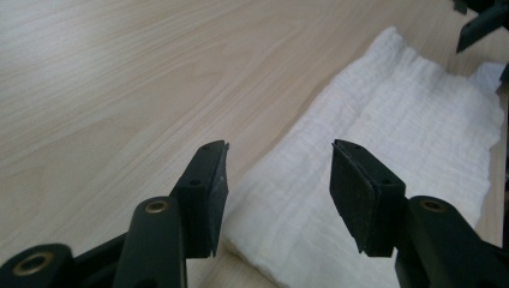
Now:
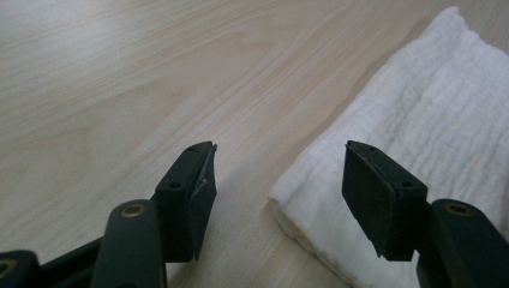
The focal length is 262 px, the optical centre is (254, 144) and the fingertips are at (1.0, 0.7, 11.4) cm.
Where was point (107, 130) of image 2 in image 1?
[61, 167]
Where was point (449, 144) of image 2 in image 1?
[385, 155]
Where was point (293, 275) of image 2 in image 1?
out of view
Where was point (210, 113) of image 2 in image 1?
[162, 143]
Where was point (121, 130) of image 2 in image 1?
[76, 166]
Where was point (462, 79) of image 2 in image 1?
[401, 94]
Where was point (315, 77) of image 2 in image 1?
[263, 101]
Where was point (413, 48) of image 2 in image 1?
[353, 69]
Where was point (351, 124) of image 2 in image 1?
[290, 145]
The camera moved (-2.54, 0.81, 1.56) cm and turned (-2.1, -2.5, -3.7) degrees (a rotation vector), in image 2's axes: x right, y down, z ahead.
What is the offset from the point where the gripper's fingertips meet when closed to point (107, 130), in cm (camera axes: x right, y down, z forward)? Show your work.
In image 1: (61, 167)
Lens distortion: small
Corrected for the turn = (61, 167) rotated by (2.1, 2.5, 3.7) degrees = (78, 145)
Shift in x = 78 − 107 = -29 px
Pixels from centre = 78 − 254 = -176 px
Depth = (focal length × move right − pixels from centre × move ahead) / shift = (262 × (-2.54) − (-176) × 1.56) / (-29) = (-665.48 − (-274.56)) / (-29) = -390.92 / (-29) = 13.5 cm
Right of the camera = (x − centre x) × depth / focal length = (107 − 254) × 13.5 / 262 = -7.6 cm
Down from the camera = (y − centre y) × depth / focal length = (130 − 144) × 13.5 / 262 = -0.7 cm
Offset = (right, down, depth) − fingertips = (-7.6, -0.7, 13.5) − (1.0, 0.7, 11.4) = (-8.6, -1.4, 2.1) cm
If I closed now, would that point be between the fingertips? no
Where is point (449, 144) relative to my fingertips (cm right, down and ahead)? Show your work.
In image 1: (385, 155)
Lens distortion: small
Corrected for the turn = (385, 155) rotated by (2.1, 2.5, 3.7) degrees = (399, 155)
Shift in x = 399 − 449 = -50 px
Pixels from centre = 399 − 254 = 145 px
Depth = (focal length × move right − pixels from centre × move ahead) / shift = (262 × (-2.54) − 145 × 1.56) / (-50) = (-665.48 − 226.2) / (-50) = -891.68 / (-50) = 17.8 cm
Right of the camera ≈ 13.4 cm
Down from the camera ≈ 0.0 cm
Offset = (right, down, depth) − fingertips = (13.4, 0.0, 17.8) − (1.0, 0.7, 11.4) = (12.4, -0.7, 6.4) cm
If I closed now, would that point be between the fingertips? no
